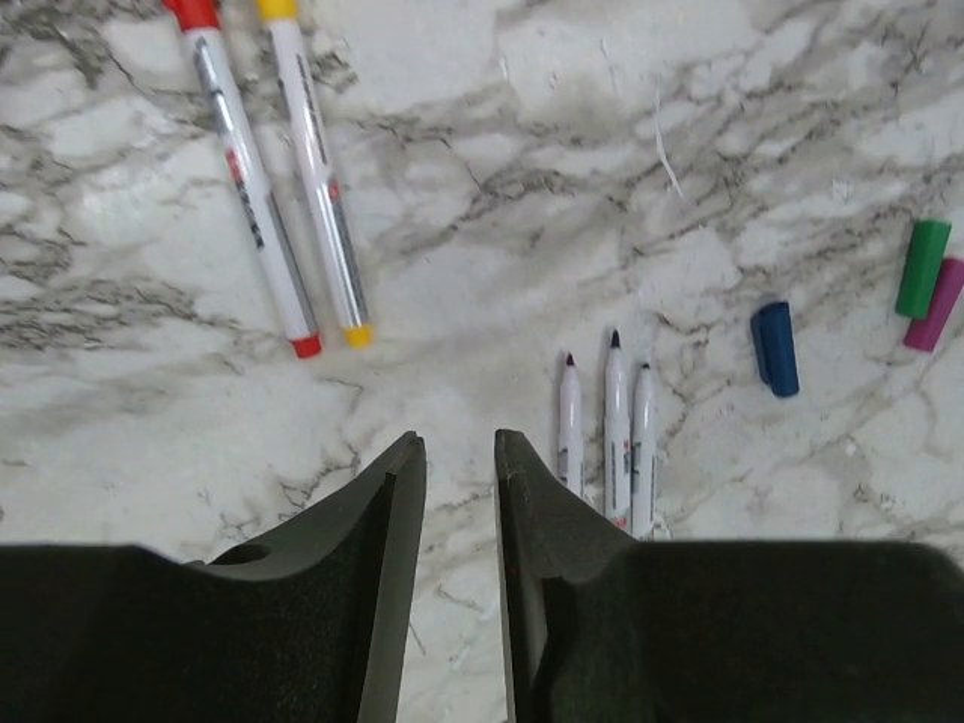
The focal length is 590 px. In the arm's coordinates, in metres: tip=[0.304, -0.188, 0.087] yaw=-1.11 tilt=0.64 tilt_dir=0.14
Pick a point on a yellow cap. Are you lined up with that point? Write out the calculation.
Yellow cap: at (359, 335)
Spot straight below the gripper: (420, 367)
Gap right in the image ~ -0.022 m
Gap up in the image ~ 0.016 m
Image right, in the arm's axes = (cos(yaw), sin(yaw)) = (cos(-1.11), sin(-1.11)) = (0.445, -0.896)
Image up, in the arm's axes = (-sin(yaw), cos(yaw)) = (0.896, 0.445)
Move = gap right * image right + gap up * image up = -0.022 * (0.445, -0.896) + 0.016 * (0.896, 0.445) = (0.005, 0.027) m
Goal = tip + move = (0.304, -0.188) + (0.005, 0.027) = (0.309, -0.161) m
Length of the move = sqrt(0.005**2 + 0.027**2) = 0.027 m
Lined up (within 0.02 m)? 0.027 >= 0.02, so no
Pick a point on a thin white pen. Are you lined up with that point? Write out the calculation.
Thin white pen: at (643, 405)
Spot straight below the gripper: (420, 367)
Gap right in the image ~ 0.089 m
Gap up in the image ~ -0.020 m
Image right, in the arm's axes = (cos(yaw), sin(yaw)) = (cos(-1.11), sin(-1.11)) = (0.445, -0.896)
Image up, in the arm's axes = (-sin(yaw), cos(yaw)) = (0.896, 0.445)
Move = gap right * image right + gap up * image up = 0.089 * (0.445, -0.896) + (-0.020) * (0.896, 0.445) = (0.022, -0.089) m
Goal = tip + move = (0.304, -0.188) + (0.022, -0.089) = (0.326, -0.277) m
Length of the move = sqrt(0.022**2 + (-0.089)**2) = 0.092 m
Lined up (within 0.02 m)? 0.092 >= 0.02, so no
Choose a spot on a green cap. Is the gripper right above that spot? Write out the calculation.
Green cap: at (928, 241)
Spot straight below the gripper: (420, 367)
Gap right in the image ~ 0.213 m
Gap up in the image ~ 0.044 m
Image right, in the arm's axes = (cos(yaw), sin(yaw)) = (cos(-1.11), sin(-1.11)) = (0.445, -0.896)
Image up, in the arm's axes = (-sin(yaw), cos(yaw)) = (0.896, 0.445)
Move = gap right * image right + gap up * image up = 0.213 * (0.445, -0.896) + 0.044 * (0.896, 0.445) = (0.134, -0.171) m
Goal = tip + move = (0.304, -0.188) + (0.134, -0.171) = (0.438, -0.359) m
Length of the move = sqrt(0.134**2 + (-0.171)**2) = 0.217 m
Lined up (within 0.02 m)? 0.217 >= 0.02, so no
